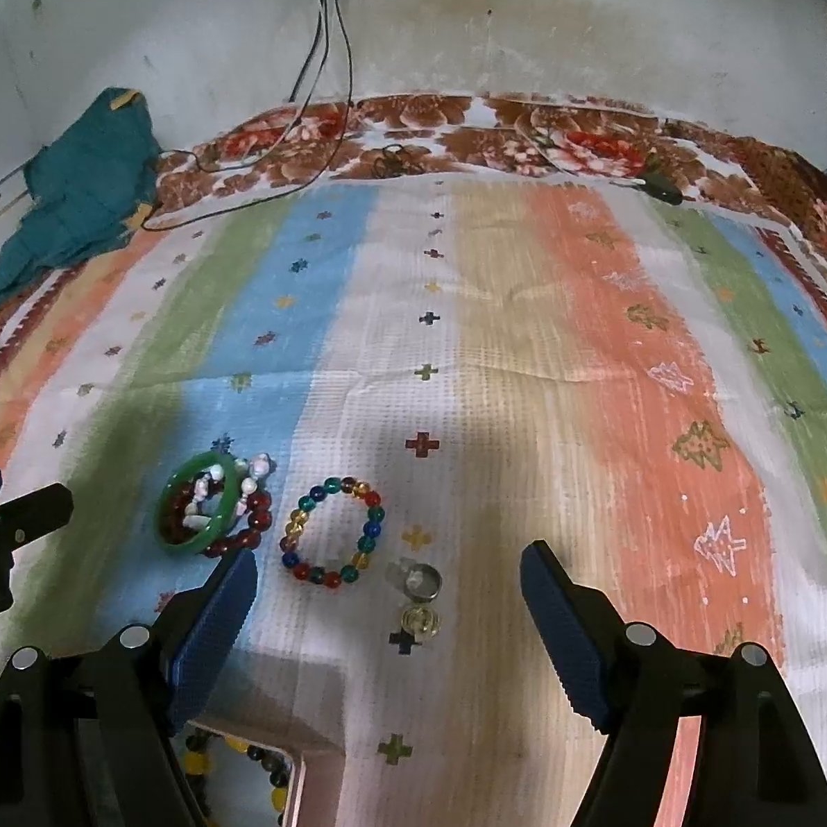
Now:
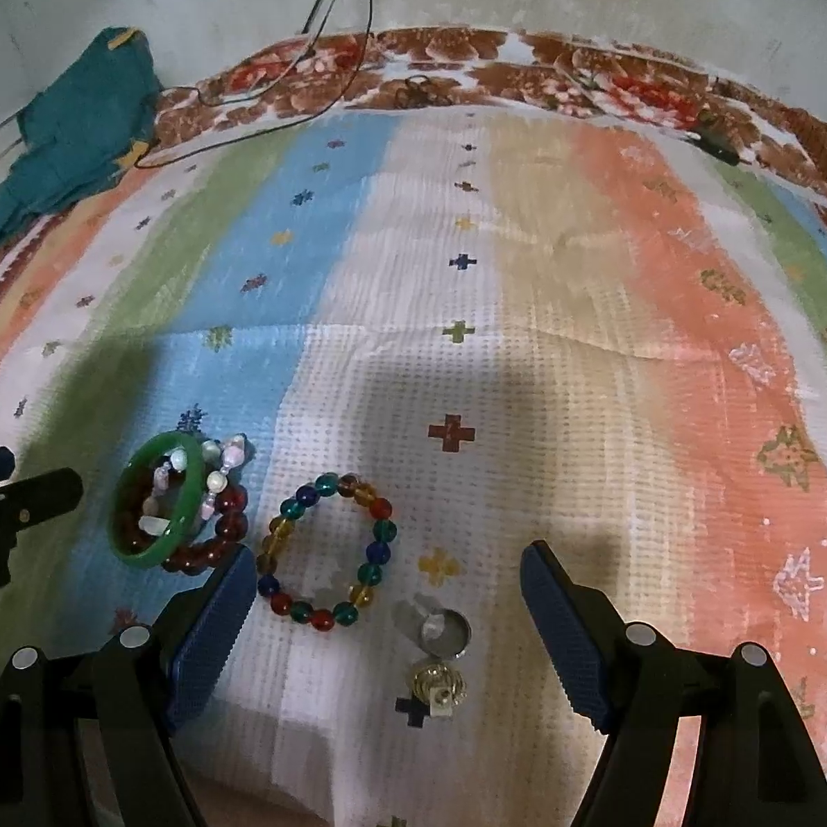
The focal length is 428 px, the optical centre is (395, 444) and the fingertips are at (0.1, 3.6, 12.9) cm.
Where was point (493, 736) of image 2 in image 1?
[465, 658]
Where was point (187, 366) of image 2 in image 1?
[215, 404]
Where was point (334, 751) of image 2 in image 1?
[344, 683]
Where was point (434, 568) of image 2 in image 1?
[413, 539]
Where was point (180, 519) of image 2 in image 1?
[218, 516]
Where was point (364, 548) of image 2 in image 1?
[361, 527]
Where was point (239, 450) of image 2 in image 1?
[265, 463]
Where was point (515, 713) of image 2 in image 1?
[481, 638]
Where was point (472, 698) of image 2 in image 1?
[447, 629]
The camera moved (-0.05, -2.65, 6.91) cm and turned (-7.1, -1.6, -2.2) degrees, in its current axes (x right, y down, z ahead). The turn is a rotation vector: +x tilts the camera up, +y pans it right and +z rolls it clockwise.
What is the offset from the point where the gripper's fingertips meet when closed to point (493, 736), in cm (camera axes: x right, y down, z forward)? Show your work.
In image 1: (465, 658)
Lens distortion: too large to triangulate
Estimated depth ≈ 12.9 cm
Right of the camera ≈ 3.7 cm
Down from the camera ≈ 10.9 cm
From the fingertips = (right, down, depth) − fingertips = (3.7, 10.9, 12.9) − (0.1, 3.6, 12.9) = (3.6, 7.3, 0.0) cm
Between the fingers? no
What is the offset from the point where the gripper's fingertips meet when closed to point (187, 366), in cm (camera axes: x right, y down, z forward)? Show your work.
In image 1: (215, 404)
Lens distortion: too large to triangulate
Estimated depth ≈ 24.0 cm
Right of the camera ≈ -12.9 cm
Down from the camera ≈ -4.8 cm
From the fingertips = (right, down, depth) − fingertips = (-12.9, -4.8, 24.0) − (0.1, 3.6, 12.9) = (-13.0, -8.4, 11.1) cm
Between the fingers? no
